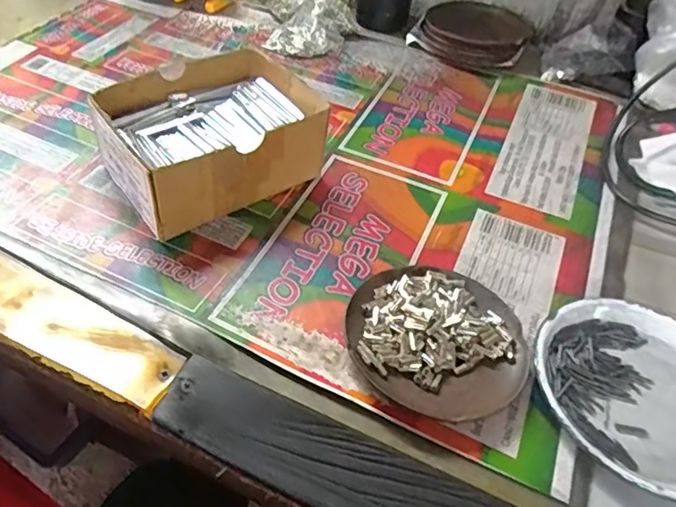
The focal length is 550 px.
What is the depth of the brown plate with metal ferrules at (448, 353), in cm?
36.1
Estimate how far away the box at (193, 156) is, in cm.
46.1
